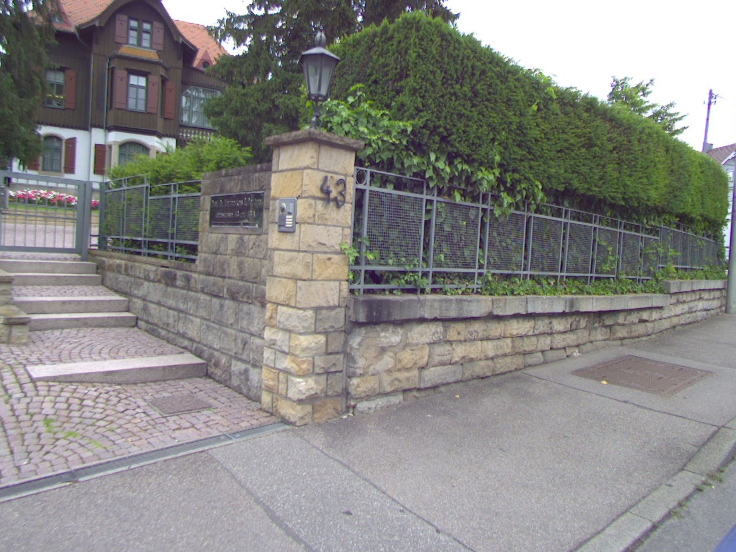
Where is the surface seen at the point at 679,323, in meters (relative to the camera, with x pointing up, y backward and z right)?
(-0.77, -9.60, 5.37)

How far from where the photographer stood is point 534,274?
6.40 meters

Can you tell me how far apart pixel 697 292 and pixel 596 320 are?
4771mm

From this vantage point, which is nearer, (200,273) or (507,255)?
(200,273)

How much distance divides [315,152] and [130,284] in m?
4.02

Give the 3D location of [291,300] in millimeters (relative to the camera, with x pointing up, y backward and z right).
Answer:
(-176, -4025, -590)

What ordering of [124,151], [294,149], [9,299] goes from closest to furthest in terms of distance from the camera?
[294,149], [9,299], [124,151]

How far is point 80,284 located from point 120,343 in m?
2.43

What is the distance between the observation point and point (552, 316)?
6.28 metres

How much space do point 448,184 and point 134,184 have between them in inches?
178

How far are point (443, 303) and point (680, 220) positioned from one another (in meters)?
7.84

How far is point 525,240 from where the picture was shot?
607cm

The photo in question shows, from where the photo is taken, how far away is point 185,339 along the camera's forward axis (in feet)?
18.1

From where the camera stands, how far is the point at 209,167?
18.3 feet

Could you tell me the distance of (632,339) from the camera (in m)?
8.00

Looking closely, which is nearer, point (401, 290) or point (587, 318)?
point (401, 290)

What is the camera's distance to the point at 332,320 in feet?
13.4

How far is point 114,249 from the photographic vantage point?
311 inches

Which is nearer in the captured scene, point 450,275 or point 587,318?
point 450,275

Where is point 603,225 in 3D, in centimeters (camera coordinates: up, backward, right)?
(67, -746, 320)

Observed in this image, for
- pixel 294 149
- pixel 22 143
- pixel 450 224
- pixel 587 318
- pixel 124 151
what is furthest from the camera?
pixel 124 151

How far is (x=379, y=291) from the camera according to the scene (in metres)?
4.50

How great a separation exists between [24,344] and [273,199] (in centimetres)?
285
